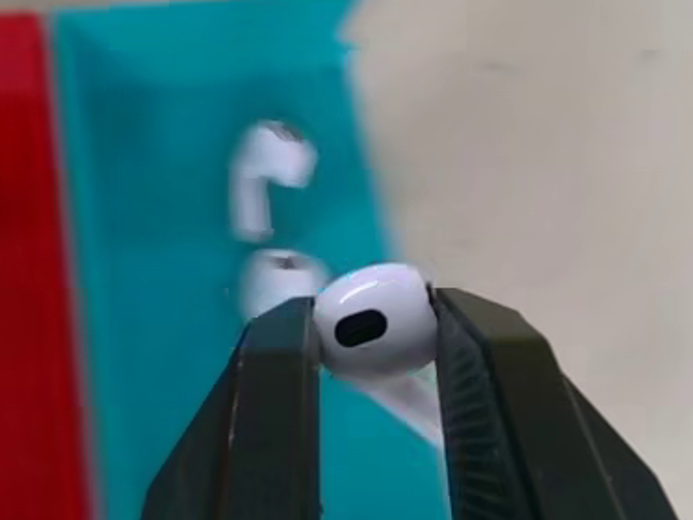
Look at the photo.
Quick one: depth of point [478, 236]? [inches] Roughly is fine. 8
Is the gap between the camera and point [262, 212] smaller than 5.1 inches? no
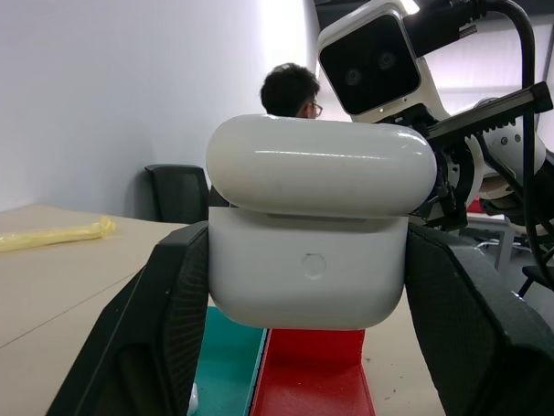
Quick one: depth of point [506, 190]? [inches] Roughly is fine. 10
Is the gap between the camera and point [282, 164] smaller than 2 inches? no
